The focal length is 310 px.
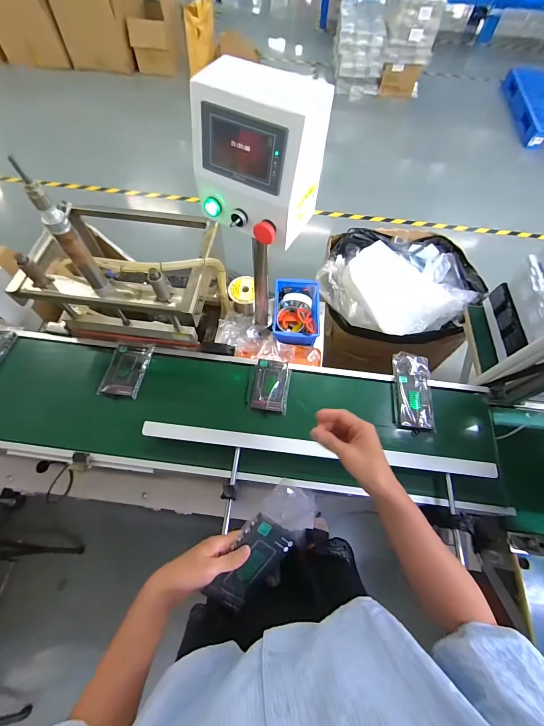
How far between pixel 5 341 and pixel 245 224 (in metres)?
0.702

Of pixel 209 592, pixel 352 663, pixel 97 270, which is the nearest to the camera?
pixel 352 663

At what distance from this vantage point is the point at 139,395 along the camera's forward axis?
74.5cm

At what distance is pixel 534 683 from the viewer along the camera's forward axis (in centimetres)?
29.7

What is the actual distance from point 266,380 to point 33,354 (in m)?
0.597

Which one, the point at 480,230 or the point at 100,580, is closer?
the point at 100,580

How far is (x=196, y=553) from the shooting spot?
16.92 inches

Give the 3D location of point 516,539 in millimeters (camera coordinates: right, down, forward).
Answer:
(538, 389, 687)

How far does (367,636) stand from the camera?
33.6 centimetres

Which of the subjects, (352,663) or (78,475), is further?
(78,475)

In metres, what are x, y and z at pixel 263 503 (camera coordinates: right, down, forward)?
(-0.020, 0.331, 0.738)

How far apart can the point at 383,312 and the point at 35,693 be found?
1743mm

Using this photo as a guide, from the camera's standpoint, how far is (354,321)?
1.166 metres

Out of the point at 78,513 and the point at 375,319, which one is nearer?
the point at 375,319

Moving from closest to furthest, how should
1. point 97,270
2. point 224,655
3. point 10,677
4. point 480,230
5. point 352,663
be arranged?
point 352,663
point 224,655
point 97,270
point 10,677
point 480,230

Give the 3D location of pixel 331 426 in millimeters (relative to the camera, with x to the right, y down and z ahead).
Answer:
(89, 94, 465)

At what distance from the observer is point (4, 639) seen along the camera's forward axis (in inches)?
41.13

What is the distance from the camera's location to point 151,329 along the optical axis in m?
0.758

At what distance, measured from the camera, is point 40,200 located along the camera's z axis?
0.461 meters

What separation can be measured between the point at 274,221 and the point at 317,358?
1.493 ft

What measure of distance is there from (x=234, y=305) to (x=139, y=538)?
3.435ft

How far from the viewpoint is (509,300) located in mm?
849

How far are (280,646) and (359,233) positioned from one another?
1.307 m
